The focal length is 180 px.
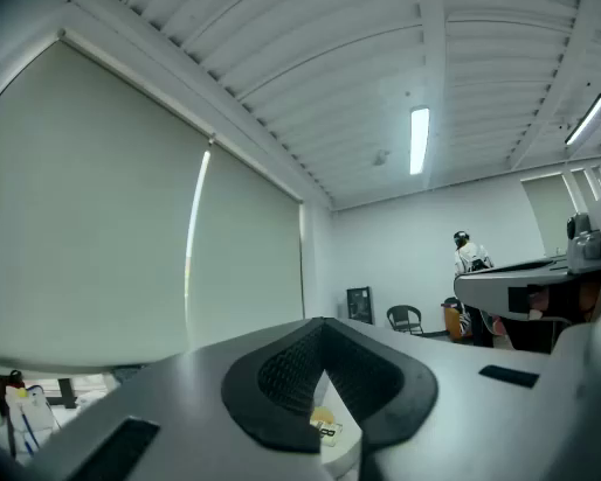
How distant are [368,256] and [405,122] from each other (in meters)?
2.346

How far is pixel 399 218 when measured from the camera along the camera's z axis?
9.978 feet

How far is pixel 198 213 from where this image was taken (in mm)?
1377

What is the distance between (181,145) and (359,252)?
124.08 inches

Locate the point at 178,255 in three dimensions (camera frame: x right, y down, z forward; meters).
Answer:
(-0.890, 0.114, 1.179)

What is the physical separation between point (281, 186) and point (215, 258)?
4.770 feet

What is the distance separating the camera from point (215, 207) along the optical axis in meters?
1.540

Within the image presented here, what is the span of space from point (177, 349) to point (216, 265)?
0.720 metres

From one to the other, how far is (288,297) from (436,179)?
130.42 inches

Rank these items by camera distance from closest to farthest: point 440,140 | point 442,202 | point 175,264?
1. point 175,264
2. point 440,140
3. point 442,202

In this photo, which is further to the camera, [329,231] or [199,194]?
[329,231]

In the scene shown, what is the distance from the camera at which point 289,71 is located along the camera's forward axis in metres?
1.198

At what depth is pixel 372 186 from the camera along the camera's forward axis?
3.116 meters

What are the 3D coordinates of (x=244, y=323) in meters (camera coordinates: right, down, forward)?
(-0.535, 0.793, 1.595)

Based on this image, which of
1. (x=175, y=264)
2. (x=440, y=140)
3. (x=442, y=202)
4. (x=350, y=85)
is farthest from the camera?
(x=442, y=202)

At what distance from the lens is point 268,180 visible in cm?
228.3

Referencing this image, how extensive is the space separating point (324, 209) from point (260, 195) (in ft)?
5.308

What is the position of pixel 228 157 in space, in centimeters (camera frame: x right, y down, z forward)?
(-78.1, -87.6, 172.3)

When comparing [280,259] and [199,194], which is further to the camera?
[280,259]

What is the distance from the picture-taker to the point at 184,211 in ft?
4.148

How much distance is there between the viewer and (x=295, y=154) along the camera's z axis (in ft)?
7.587

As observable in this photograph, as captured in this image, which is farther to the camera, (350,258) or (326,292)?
(350,258)

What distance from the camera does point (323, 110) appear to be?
1.614m
